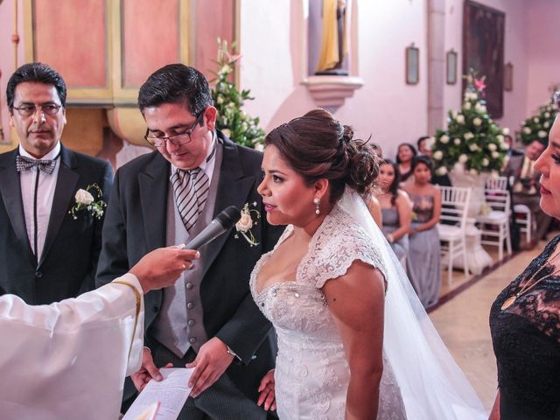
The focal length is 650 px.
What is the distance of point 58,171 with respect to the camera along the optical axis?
2807 mm

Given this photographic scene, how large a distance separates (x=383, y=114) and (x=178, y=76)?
6282 millimetres

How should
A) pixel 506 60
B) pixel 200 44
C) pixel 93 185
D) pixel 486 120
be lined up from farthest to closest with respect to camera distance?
pixel 506 60 → pixel 486 120 → pixel 200 44 → pixel 93 185

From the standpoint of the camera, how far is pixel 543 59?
13.9m

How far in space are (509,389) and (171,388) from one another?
95cm

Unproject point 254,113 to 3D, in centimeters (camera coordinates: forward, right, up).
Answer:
(596, -24, 89)

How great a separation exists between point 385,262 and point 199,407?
0.81m

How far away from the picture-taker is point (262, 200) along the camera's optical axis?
2.27 meters

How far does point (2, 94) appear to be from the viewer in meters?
4.31

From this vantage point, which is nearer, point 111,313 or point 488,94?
point 111,313

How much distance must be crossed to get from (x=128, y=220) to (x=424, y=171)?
187 inches

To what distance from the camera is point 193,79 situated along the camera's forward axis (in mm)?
2201

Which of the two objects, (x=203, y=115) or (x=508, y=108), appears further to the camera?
(x=508, y=108)

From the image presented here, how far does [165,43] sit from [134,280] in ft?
8.57

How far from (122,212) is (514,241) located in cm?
742

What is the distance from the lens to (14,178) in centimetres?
275

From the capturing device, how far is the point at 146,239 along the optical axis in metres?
2.20

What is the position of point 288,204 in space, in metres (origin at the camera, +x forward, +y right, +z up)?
(1.85, 0.02, 0.02)

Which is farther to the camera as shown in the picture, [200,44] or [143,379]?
[200,44]

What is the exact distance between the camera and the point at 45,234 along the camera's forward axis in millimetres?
2725

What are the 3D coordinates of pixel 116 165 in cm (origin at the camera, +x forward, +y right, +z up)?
(486, -123, 33)

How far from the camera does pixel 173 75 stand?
7.11ft

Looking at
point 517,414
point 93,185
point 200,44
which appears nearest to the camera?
point 517,414
